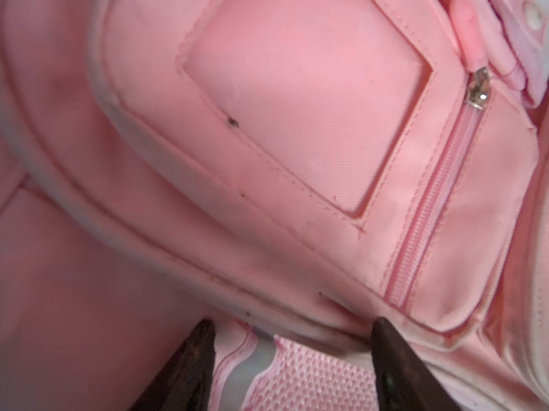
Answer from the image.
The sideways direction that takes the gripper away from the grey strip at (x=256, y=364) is right.
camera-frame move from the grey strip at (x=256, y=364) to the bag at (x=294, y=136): 0.01 m to the right, 0.07 m up and 0.01 m back
